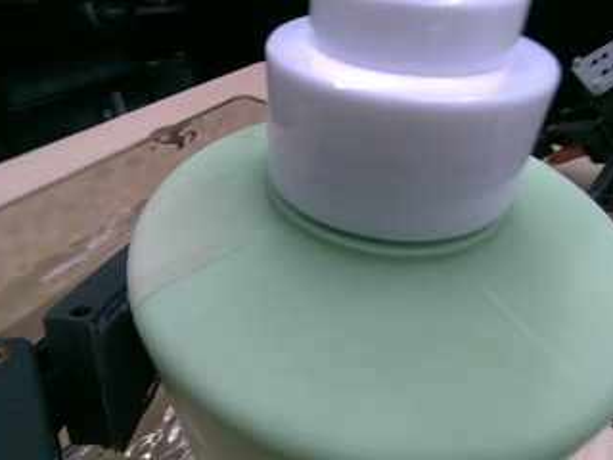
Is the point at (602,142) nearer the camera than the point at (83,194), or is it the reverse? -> the point at (83,194)
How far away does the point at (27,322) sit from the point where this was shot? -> 26.9 cm
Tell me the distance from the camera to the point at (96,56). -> 121.9 cm
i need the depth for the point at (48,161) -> 42.0 cm
